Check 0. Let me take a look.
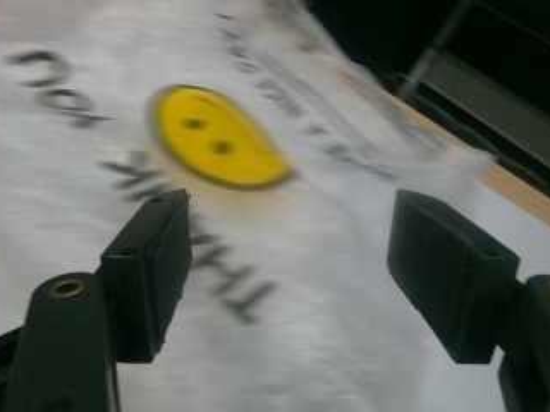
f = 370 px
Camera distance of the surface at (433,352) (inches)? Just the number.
9.0
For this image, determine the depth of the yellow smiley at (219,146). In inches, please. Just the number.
10.8
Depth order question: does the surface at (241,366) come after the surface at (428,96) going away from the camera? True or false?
False
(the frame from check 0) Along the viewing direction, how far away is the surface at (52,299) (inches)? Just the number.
2.4
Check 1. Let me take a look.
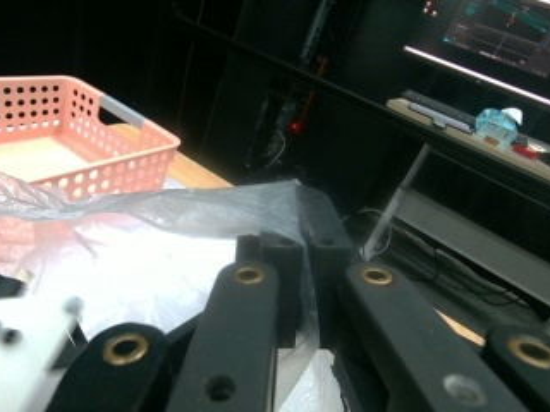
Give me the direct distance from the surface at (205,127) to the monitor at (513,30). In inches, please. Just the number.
46.3
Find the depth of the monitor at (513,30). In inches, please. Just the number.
50.8
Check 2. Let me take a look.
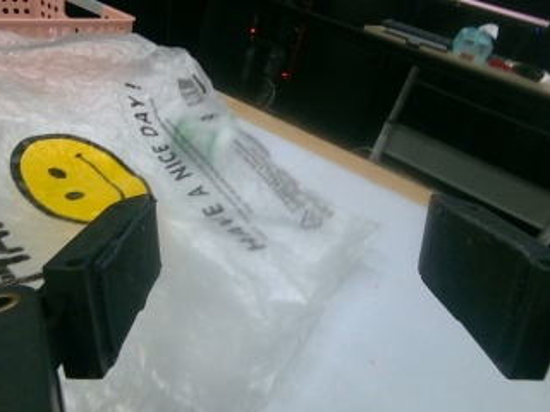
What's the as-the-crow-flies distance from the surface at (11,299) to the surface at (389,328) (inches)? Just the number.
9.7
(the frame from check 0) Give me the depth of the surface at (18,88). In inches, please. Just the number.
10.1
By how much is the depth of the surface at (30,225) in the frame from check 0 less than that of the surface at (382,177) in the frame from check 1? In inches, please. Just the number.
59.0
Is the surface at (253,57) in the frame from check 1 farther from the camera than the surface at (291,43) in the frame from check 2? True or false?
False
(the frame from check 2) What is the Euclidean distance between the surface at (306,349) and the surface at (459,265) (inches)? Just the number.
6.4
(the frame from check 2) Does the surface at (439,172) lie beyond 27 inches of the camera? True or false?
True
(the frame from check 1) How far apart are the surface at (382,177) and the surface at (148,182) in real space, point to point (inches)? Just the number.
56.2
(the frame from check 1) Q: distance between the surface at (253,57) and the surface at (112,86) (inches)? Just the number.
23.6
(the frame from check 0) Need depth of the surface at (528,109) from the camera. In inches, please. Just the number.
55.4
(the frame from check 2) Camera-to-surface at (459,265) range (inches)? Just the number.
3.4
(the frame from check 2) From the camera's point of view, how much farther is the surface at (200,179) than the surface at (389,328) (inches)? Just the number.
1.9
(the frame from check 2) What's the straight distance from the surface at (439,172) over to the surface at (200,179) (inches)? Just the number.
61.1
